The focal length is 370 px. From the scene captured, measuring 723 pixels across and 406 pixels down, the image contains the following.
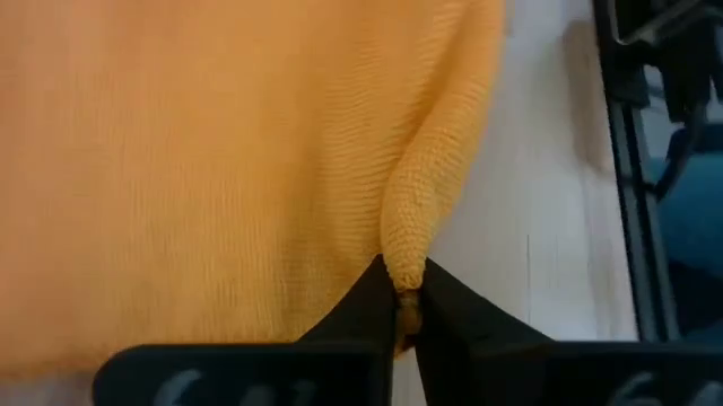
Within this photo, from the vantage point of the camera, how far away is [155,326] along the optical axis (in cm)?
10.5

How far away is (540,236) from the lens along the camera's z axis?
14.5cm

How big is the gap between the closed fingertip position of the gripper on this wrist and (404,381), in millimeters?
37

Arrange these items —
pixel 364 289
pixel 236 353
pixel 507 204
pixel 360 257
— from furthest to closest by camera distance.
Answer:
pixel 507 204
pixel 360 257
pixel 364 289
pixel 236 353

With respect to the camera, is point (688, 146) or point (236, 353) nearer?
point (236, 353)

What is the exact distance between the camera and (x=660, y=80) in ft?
0.588

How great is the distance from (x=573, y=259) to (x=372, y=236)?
0.093m

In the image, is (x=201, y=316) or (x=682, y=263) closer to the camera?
(x=201, y=316)

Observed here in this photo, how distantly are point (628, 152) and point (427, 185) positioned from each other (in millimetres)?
133

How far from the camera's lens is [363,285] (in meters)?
0.082

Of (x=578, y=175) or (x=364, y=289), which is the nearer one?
(x=364, y=289)

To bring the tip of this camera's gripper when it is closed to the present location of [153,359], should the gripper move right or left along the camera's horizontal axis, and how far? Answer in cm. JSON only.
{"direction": "left", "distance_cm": 3.1}

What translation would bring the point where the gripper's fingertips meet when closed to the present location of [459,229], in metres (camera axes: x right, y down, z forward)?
(0.025, -0.010, 0.027)

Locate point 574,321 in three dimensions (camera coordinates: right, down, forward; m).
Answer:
(0.079, 0.044, 0.137)

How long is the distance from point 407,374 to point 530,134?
11.3cm

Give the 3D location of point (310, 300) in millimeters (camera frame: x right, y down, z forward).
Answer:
(-17, 28, 111)

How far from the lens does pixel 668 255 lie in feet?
0.522

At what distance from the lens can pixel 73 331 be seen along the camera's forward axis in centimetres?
9.9

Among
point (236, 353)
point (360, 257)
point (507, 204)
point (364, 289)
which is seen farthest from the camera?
point (507, 204)

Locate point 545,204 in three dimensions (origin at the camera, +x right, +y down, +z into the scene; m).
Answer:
(0.074, -0.001, 0.150)

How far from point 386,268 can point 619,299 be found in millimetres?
112

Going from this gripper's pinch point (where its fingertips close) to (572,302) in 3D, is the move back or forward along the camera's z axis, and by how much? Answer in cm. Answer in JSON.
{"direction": "forward", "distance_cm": 2.9}

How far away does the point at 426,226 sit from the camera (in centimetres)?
9.5

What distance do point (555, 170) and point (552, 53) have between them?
0.215 ft

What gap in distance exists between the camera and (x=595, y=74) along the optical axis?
183 mm

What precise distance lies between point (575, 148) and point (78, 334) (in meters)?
0.195

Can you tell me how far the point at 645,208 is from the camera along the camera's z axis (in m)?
0.164
